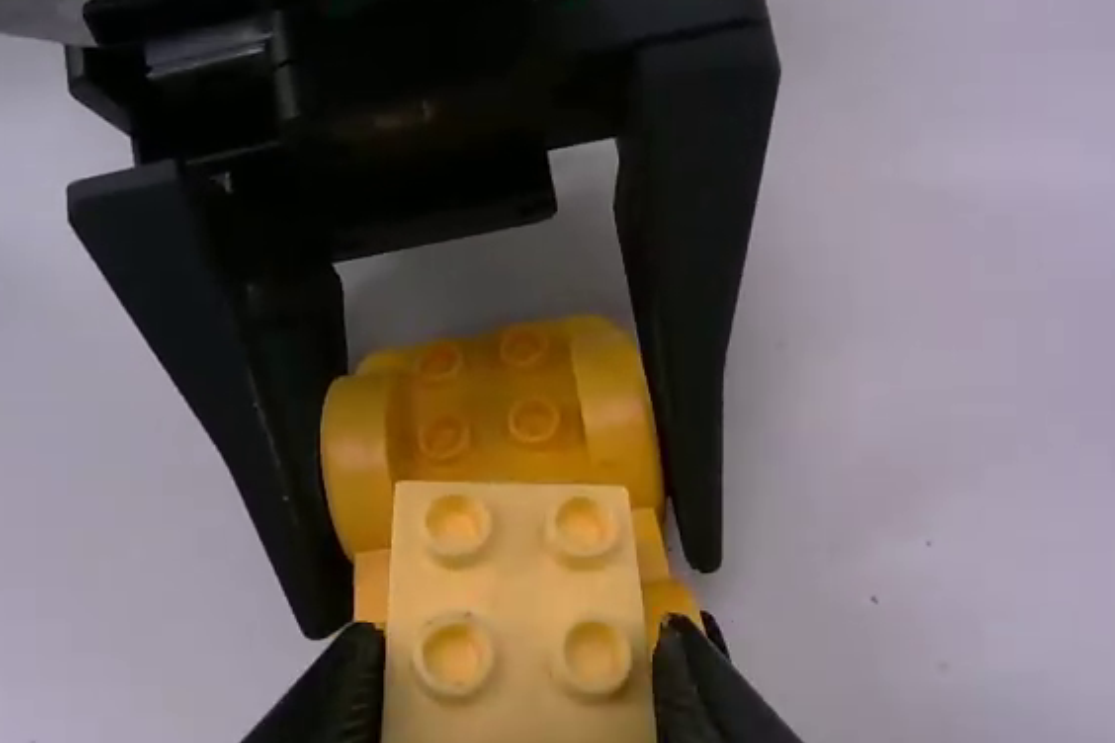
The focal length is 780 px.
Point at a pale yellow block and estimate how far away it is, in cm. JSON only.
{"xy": [516, 704], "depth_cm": 8.7}
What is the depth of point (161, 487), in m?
0.17
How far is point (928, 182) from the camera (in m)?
0.18
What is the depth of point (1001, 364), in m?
0.15
